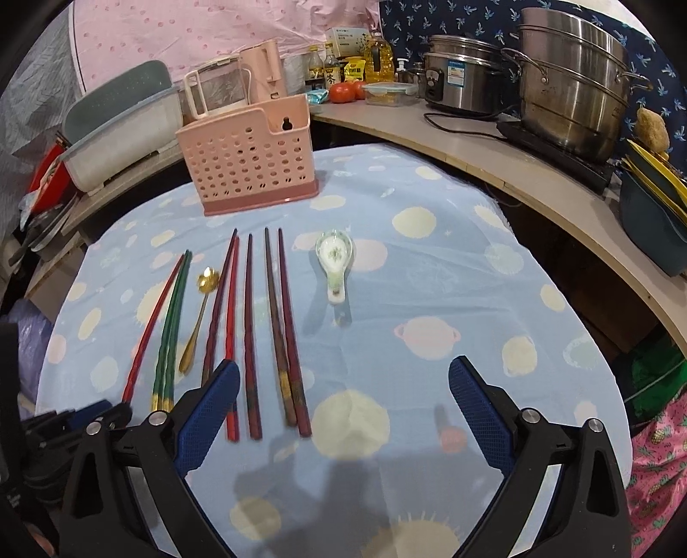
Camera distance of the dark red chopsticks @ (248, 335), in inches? 8.3 inches.
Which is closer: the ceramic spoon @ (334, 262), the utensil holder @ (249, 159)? The ceramic spoon.
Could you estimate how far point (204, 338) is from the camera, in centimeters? 21.5 centimeters.
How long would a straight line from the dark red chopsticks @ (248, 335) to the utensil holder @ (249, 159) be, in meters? 0.236 meters.
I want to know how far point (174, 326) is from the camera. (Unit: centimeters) 22.2 centimeters.
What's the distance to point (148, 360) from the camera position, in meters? 0.200 meters.
